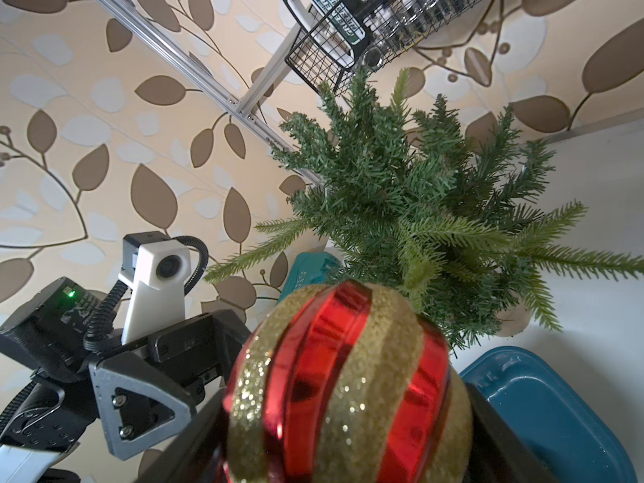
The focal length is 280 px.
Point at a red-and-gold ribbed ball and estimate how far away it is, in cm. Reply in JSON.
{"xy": [346, 405], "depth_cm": 6.9}
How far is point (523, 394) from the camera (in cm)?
36.1
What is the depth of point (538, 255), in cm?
24.4
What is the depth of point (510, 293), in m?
0.243
